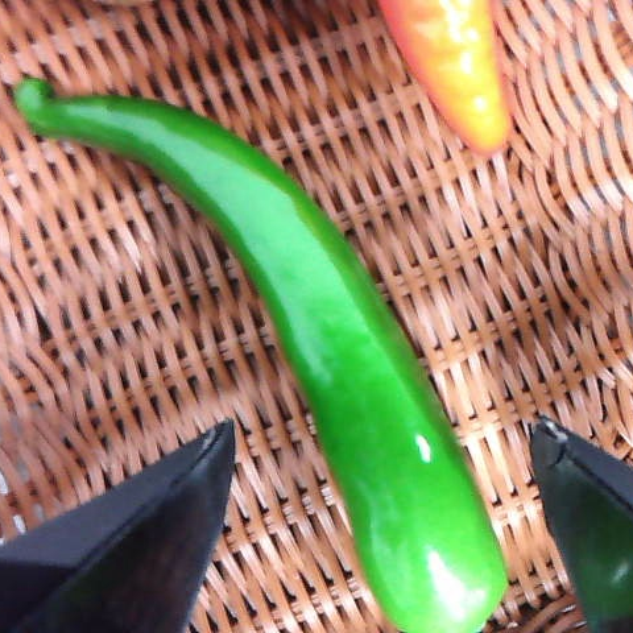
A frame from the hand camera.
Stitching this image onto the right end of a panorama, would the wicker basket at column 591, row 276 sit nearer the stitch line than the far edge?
No
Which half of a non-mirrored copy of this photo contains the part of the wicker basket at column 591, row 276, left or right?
Right
